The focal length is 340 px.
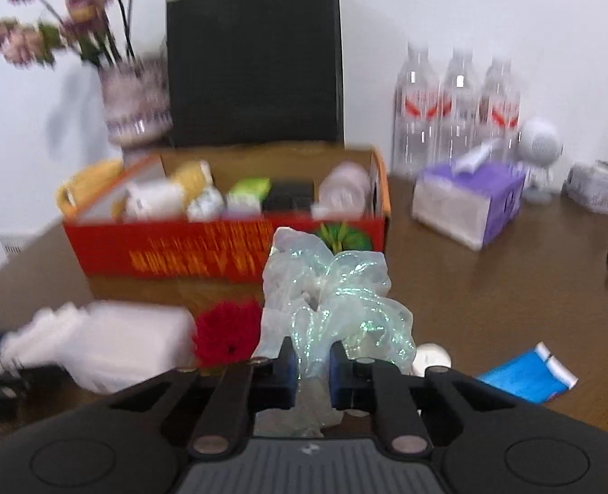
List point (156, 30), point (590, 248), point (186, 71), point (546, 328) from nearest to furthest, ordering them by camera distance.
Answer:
point (546, 328) < point (590, 248) < point (186, 71) < point (156, 30)

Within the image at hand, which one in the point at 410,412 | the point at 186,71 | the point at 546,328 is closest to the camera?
the point at 410,412

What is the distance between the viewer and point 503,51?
410 mm

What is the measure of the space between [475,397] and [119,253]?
0.320 m

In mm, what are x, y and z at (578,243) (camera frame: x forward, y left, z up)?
(335, -359, 11)

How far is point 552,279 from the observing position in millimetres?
277

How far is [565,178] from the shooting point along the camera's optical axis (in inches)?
19.27

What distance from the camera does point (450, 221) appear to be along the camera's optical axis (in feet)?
1.143

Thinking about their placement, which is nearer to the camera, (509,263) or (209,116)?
(509,263)

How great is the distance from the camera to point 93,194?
41.1 centimetres

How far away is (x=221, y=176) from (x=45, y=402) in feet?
1.245

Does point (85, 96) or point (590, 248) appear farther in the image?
point (85, 96)

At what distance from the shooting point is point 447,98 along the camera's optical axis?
44.0 centimetres

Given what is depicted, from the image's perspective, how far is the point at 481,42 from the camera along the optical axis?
16.24 inches

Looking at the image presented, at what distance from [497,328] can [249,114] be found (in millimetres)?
400

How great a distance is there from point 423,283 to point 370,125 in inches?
13.46

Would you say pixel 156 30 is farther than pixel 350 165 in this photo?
Yes

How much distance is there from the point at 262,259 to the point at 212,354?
0.098m

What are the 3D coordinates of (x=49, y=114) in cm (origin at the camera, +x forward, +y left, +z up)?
(61.3, 63.3, 33.8)

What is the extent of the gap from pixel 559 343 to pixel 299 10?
0.457 metres

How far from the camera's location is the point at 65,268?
341mm

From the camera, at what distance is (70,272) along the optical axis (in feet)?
1.093

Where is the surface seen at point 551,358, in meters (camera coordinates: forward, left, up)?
(0.192, -0.185, -0.081)
